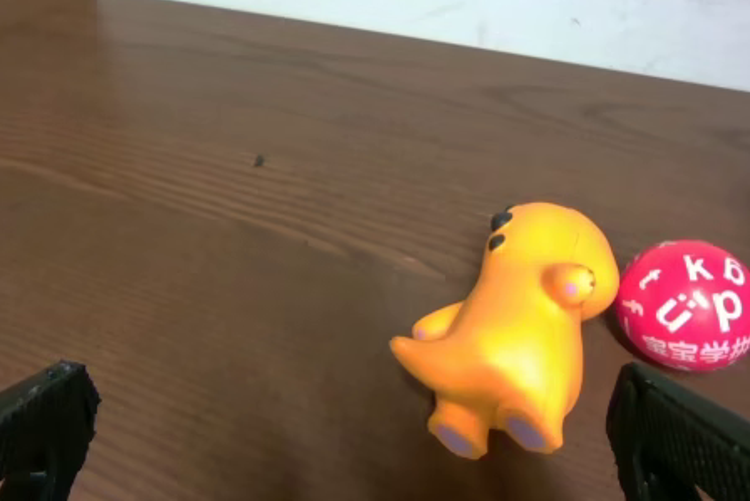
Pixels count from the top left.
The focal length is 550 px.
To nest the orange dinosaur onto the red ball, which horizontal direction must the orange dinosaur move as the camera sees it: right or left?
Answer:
right
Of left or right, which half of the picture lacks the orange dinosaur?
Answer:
left
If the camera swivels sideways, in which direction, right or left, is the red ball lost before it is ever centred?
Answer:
left
